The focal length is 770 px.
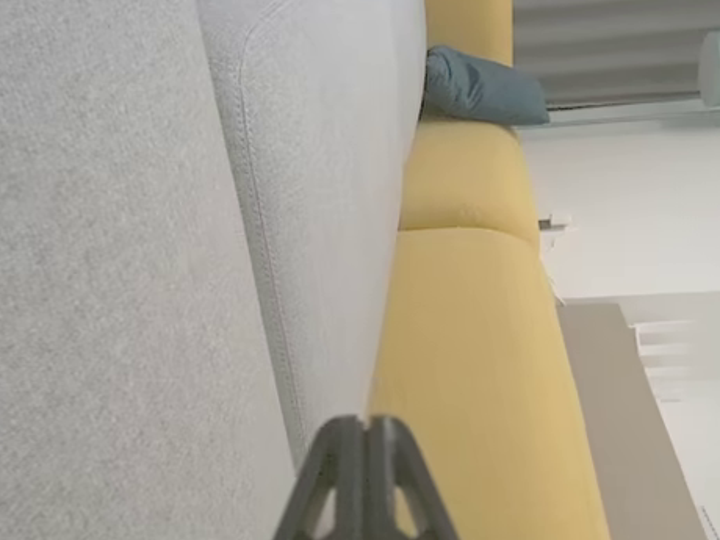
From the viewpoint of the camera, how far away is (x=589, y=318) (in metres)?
1.965

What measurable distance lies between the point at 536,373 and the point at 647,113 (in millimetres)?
2756

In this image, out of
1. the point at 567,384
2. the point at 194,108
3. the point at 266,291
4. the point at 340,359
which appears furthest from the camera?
the point at 567,384

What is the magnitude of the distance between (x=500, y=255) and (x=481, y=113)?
3.284ft

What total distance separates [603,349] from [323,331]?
4.094 feet

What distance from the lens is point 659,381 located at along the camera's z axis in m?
2.080

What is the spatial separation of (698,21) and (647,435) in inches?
107.85

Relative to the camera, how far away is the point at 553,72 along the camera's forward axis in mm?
3755

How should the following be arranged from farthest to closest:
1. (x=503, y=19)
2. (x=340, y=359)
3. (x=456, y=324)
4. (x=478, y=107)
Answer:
(x=503, y=19) > (x=478, y=107) > (x=456, y=324) > (x=340, y=359)

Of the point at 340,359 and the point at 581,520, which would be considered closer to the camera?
the point at 340,359

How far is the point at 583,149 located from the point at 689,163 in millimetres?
434

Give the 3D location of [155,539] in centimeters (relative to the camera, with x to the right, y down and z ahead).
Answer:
(-7.4, 9.8, 26.8)

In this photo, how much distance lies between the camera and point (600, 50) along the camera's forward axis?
145.58 inches

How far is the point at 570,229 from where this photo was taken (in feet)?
8.144

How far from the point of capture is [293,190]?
66.8 cm

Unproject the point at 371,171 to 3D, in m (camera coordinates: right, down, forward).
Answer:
(0.016, -0.127, 1.034)

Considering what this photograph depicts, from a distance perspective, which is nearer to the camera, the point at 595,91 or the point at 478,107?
the point at 478,107

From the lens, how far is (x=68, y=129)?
24.3 cm

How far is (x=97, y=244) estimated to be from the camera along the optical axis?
0.823ft

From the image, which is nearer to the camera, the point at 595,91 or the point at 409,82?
the point at 409,82

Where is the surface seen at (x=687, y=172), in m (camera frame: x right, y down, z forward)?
(1.199, -0.350, 2.857)

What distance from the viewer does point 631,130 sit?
3.403m

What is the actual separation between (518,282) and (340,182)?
78.1 cm
